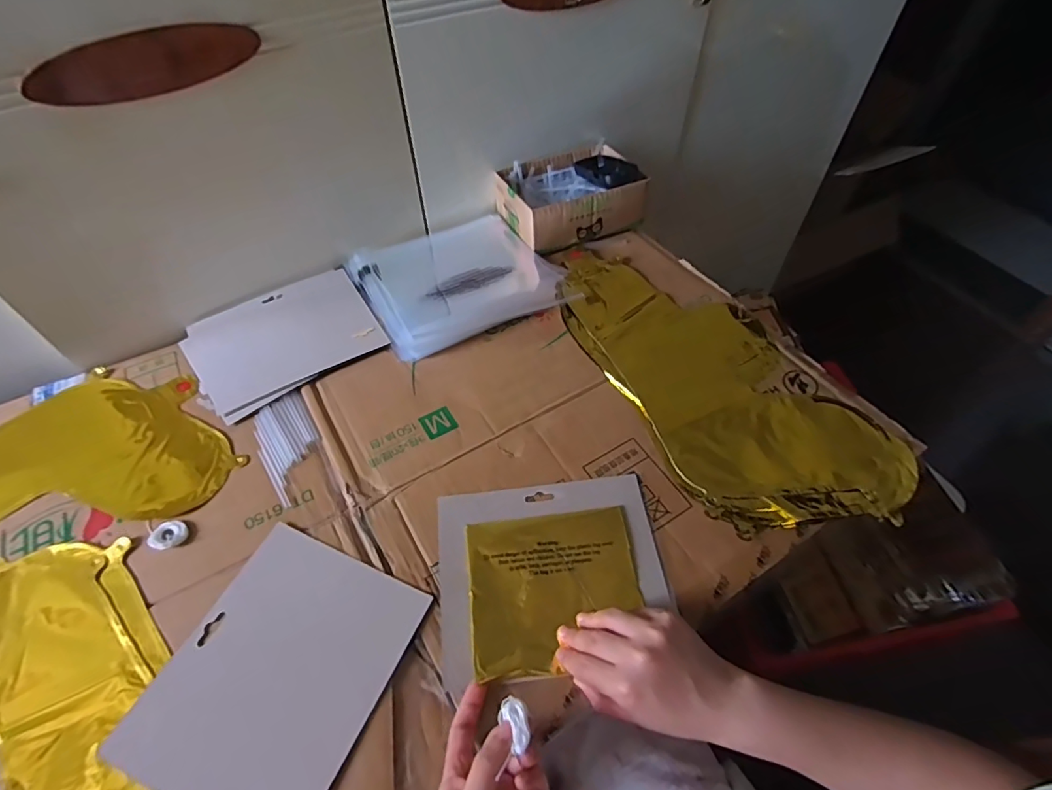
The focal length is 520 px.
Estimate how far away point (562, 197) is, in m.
0.702
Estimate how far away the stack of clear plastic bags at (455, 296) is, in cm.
68.4
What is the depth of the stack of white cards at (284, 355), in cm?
62.5
